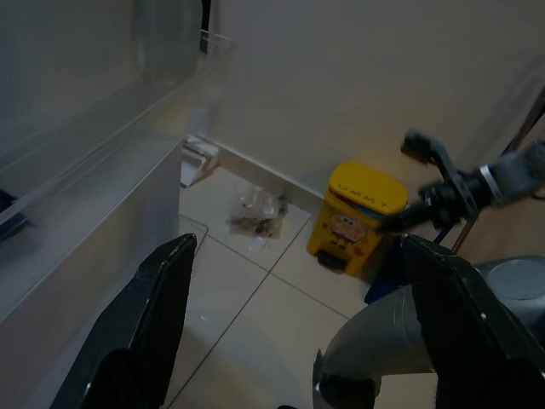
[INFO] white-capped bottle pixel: no white-capped bottle in this image
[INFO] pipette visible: N
